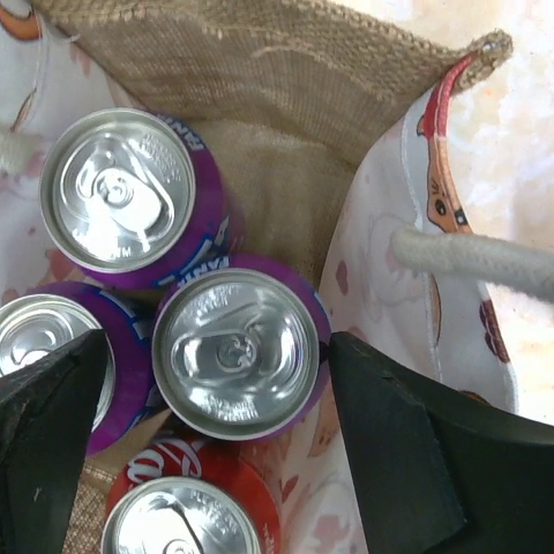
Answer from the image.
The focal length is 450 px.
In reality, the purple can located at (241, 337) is 5.6cm wide.
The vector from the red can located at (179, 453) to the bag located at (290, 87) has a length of 14.0cm.
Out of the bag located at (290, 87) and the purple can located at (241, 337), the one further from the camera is the bag.
